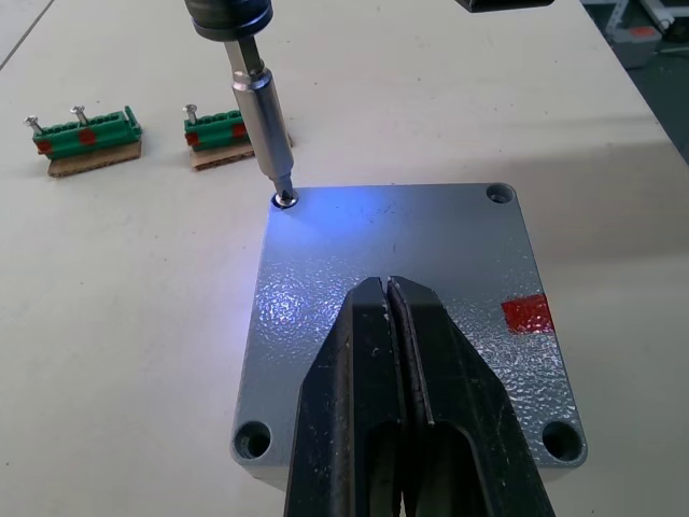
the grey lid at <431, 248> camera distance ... 4.6 in
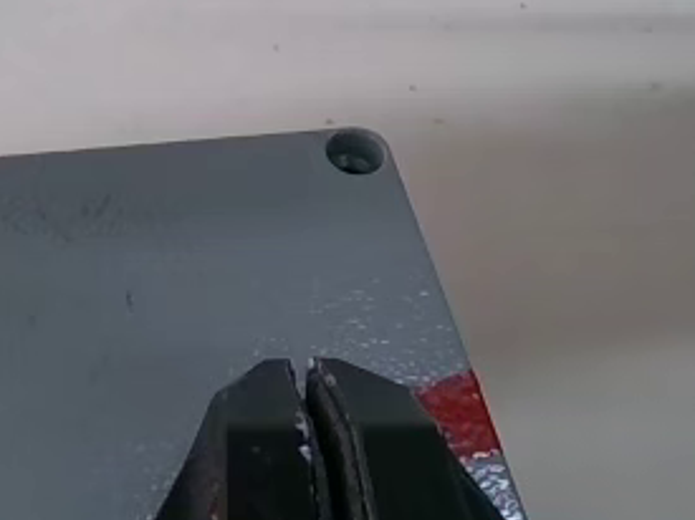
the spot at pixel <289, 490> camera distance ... 2.8 in
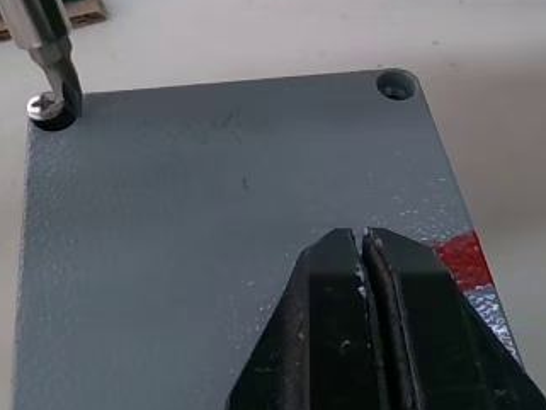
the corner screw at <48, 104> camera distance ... 4.7 in
